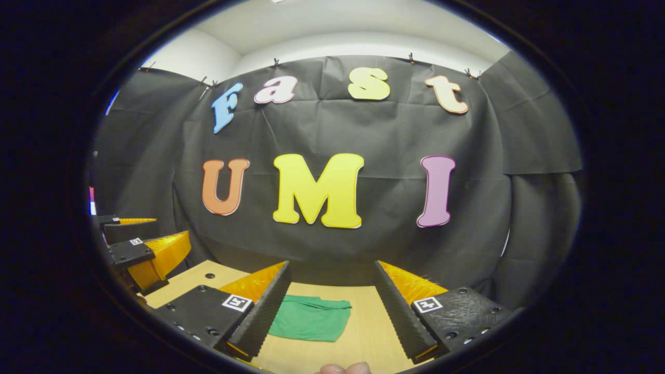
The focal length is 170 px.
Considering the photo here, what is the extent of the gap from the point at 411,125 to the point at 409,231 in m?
0.502

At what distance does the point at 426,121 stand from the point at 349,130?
35.6 cm

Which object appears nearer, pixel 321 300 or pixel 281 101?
pixel 321 300

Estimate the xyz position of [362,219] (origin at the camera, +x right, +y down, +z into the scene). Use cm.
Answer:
(10.3, 11.5, 60.2)

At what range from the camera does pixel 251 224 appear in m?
0.638

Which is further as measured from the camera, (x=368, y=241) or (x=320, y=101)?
(x=320, y=101)

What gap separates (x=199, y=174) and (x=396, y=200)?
98.2 cm

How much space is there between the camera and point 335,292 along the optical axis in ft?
2.034

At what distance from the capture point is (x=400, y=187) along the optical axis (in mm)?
591

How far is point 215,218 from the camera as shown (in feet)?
2.127

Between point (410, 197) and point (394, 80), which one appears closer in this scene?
point (410, 197)

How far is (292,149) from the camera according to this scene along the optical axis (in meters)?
0.653

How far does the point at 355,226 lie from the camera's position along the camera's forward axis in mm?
603

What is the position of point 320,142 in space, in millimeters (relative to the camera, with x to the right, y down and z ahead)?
(-55, -229, 645)

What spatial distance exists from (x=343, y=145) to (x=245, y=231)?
58.6 centimetres

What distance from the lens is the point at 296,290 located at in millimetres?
608

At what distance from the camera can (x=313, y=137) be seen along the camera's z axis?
2.130 feet

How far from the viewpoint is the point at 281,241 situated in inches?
24.71

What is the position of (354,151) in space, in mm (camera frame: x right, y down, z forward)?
(77, -179, 628)

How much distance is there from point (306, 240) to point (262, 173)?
1.191 feet

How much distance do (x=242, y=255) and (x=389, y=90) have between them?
3.752 feet
